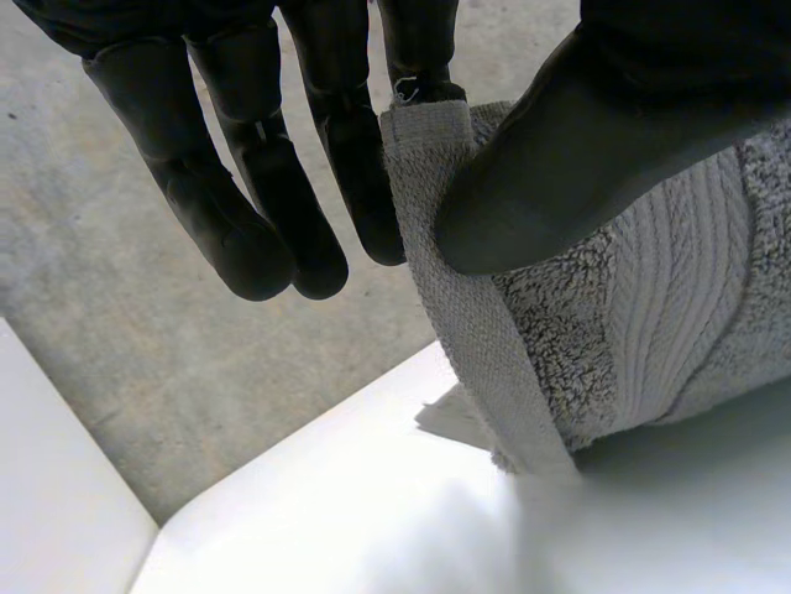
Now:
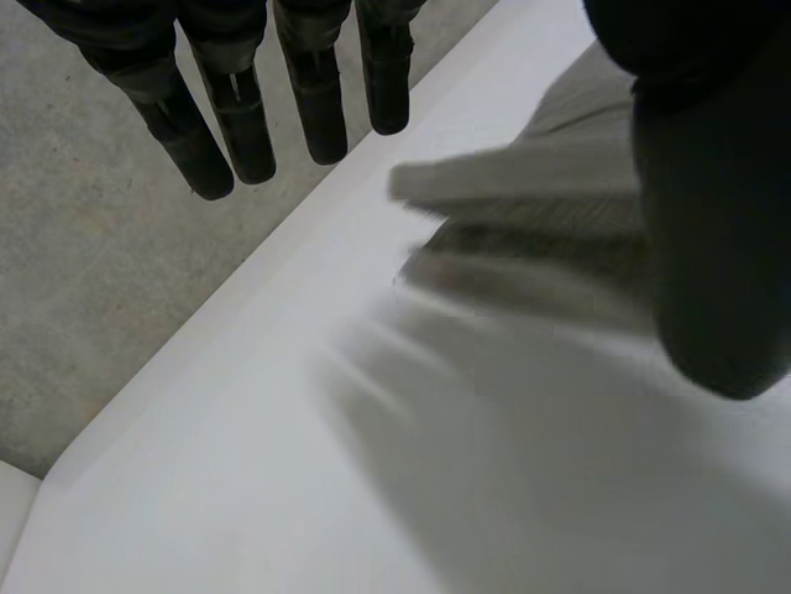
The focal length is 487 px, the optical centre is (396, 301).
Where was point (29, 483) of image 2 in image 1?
[149, 525]
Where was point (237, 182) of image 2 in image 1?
[408, 294]
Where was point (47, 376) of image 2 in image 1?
[196, 429]
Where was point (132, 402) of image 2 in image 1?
[264, 478]
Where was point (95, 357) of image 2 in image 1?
[240, 422]
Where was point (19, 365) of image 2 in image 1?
[178, 412]
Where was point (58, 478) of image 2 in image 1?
[178, 531]
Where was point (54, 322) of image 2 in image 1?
[219, 381]
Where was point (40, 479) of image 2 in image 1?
[158, 525]
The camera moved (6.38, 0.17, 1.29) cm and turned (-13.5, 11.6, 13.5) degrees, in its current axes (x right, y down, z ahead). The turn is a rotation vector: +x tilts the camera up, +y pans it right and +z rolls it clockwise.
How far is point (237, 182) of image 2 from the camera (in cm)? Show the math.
Match in image 1: (408, 294)
Lens distortion: small
Without the rotation = (408, 294) rotated by (13.5, -11.6, -13.5) degrees = (292, 186)
Parallax in x = 292 - 237 = 55 px
Pixels from centre = 292 - 396 = -104 px
Depth = (focal length * move right - pixels from centre * move ahead) / parallax = (487 * 6.38 - (-104) * 1.29) / 55 = (3107.06 - (-134.16)) / 55 = 3241.22 / 55 = 58.9 cm
